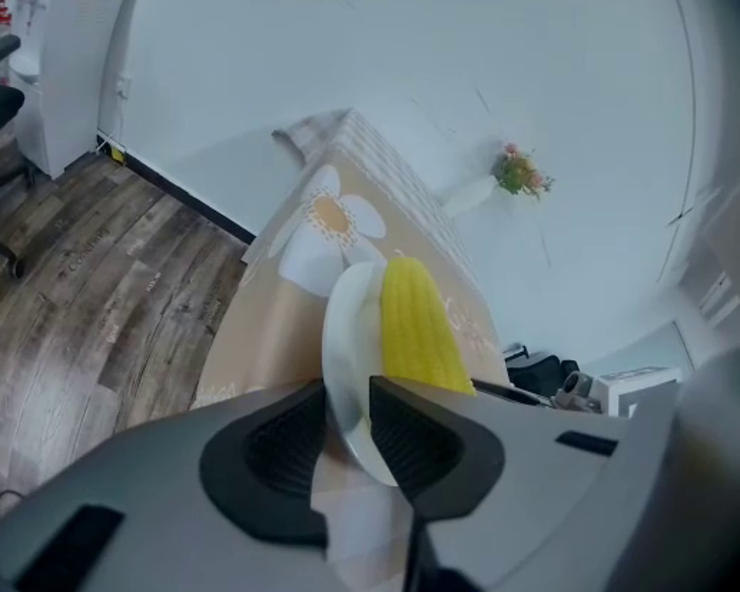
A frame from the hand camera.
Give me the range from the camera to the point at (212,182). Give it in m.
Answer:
About 0.649 m.
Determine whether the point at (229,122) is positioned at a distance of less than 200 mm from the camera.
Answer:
no
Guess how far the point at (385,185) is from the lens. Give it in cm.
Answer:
The point at (385,185) sits about 34.3 cm away.
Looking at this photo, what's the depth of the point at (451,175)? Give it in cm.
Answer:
It's 65.6 cm away.
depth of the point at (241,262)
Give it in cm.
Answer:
Maybe 86.1 cm.
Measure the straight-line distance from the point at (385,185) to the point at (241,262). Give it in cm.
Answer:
Roughly 79.9 cm.
